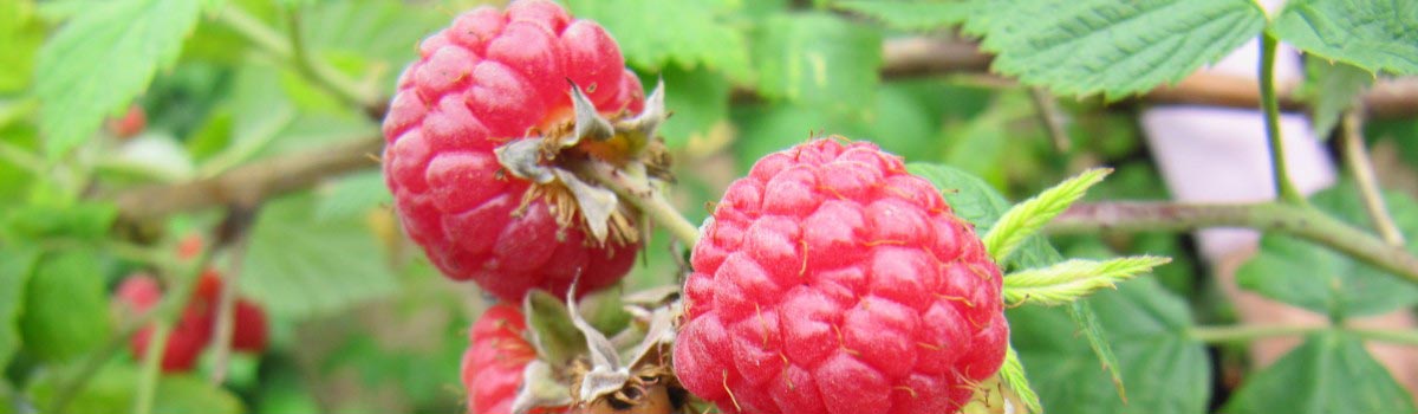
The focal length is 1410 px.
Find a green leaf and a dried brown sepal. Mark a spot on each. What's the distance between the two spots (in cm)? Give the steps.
Green leaf: pixel (1073, 279), depth ~ 9.2 cm
Dried brown sepal: pixel (591, 155), depth ~ 10.0 cm
Difference in the image plane ~ 3.3 cm
Depth difference = 10.0 - 9.2 = 0.8 cm
Straight-line distance = sqrt(difference in the image plane**2 + depth difference**2) = sqrt(3.3**2 + 0.8**2) = 3.4 cm
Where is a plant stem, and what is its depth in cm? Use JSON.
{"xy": [1275, 123], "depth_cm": 11.2}
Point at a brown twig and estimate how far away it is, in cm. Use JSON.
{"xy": [251, 180], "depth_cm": 16.6}
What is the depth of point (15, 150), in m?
0.169
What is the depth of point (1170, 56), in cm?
10.8
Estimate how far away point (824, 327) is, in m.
0.085
